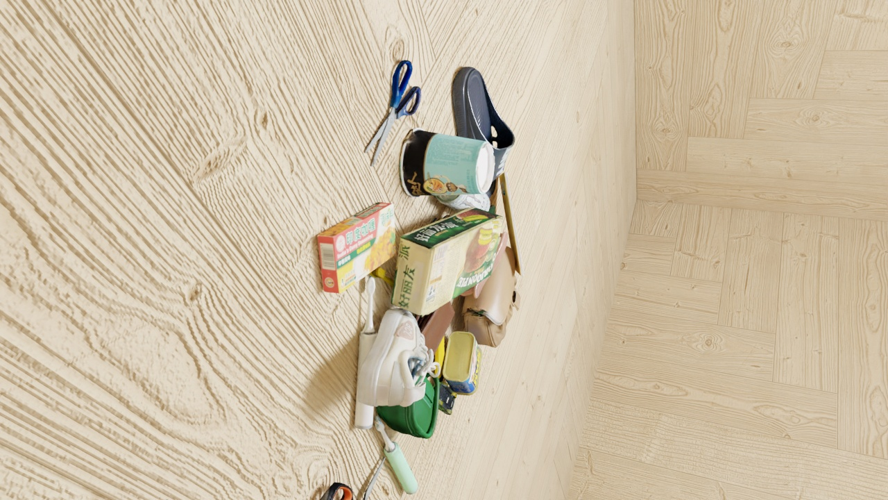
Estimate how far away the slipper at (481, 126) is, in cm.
116.7
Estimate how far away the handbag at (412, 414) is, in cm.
102.1
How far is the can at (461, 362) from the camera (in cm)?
120.3
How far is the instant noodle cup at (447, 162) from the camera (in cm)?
97.4
